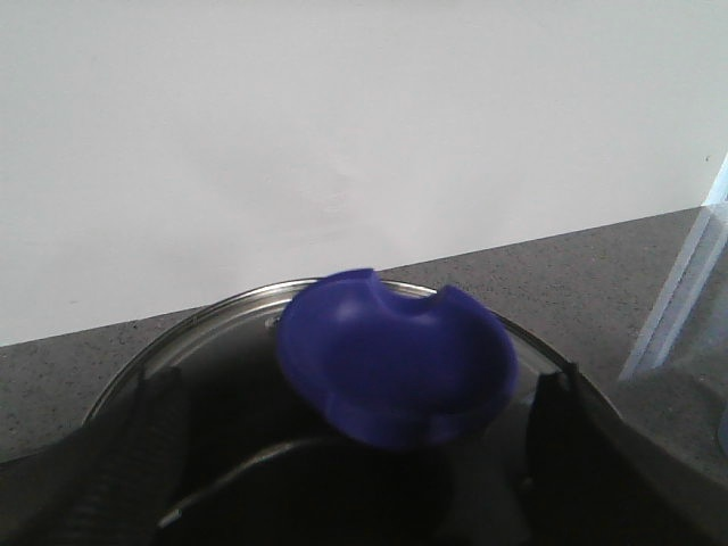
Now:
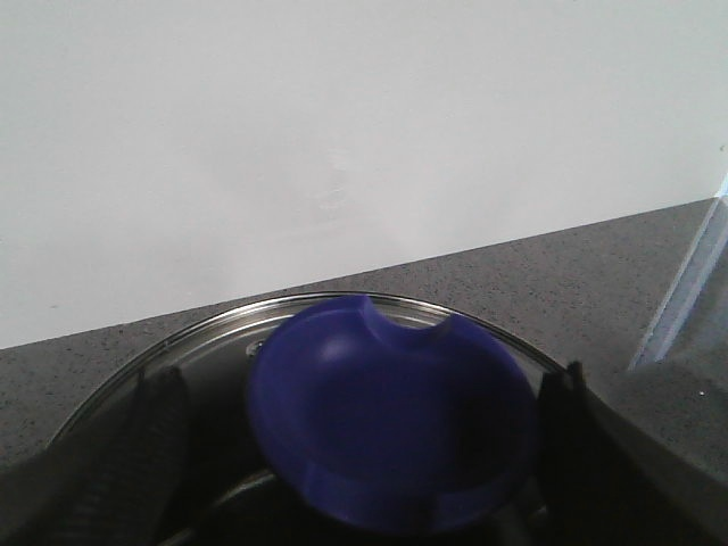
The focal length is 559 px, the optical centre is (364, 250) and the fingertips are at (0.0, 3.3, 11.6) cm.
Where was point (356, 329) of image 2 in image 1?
[364, 297]
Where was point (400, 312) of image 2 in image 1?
[401, 289]
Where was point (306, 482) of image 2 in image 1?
[327, 406]
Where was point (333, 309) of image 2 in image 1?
[345, 279]
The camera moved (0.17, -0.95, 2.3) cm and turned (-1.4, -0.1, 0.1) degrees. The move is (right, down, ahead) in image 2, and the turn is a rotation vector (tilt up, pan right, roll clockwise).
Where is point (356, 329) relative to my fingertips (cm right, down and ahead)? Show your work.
Match in image 1: (364, 297)
Lens distortion: small
With the camera's turn undone = (364, 297) rotated by (1.4, 0.1, -0.1) degrees = (365, 283)
Parallax in y = 283 - 329 = -46 px
Pixels from centre = 283 - 250 = 33 px
Depth = (focal length × move down - pixels from centre × move ahead) / parallax = (559 × (-0.95) - 33 × 2.3) / (-46) = (-531.05 - 75.9) / (-46) = -606.95 / (-46) = 13.2 cm
Right of the camera = (x - centre x) × depth / focal length = (356 - 364) × 13.2 / 559 = -0.2 cm
Down from the camera = (y - centre y) × depth / focal length = (329 - 250) × 13.2 / 559 = 1.9 cm
From the fingertips = (right, down, depth) - fingertips = (-0.2, 1.9, 13.2) - (0.0, 3.3, 11.6) = (-0.2, -1.4, 1.6) cm
Between the fingers? no
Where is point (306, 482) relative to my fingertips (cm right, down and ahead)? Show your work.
Match in image 1: (327, 406)
Lens distortion: small
With the camera's turn undone = (327, 406) rotated by (1.4, 0.1, -0.1) degrees = (328, 391)
Parallax in y = 391 - 482 = -91 px
Pixels from centre = 391 - 250 = 141 px
Depth = (focal length × move down - pixels from centre × move ahead) / parallax = (559 × (-0.95) - 141 × 2.3) / (-91) = (-531.05 - 324.3) / (-91) = -855.35 / (-91) = 9.4 cm
Right of the camera = (x - centre x) × depth / focal length = (306 - 364) × 9.4 / 559 = -1.0 cm
Down from the camera = (y - centre y) × depth / focal length = (482 - 250) × 9.4 / 559 = 3.9 cm
From the fingertips = (right, down, depth) - fingertips = (-1.0, 3.9, 9.4) - (0.0, 3.3, 11.6) = (-1.0, 0.6, -2.2) cm
Between the fingers? yes
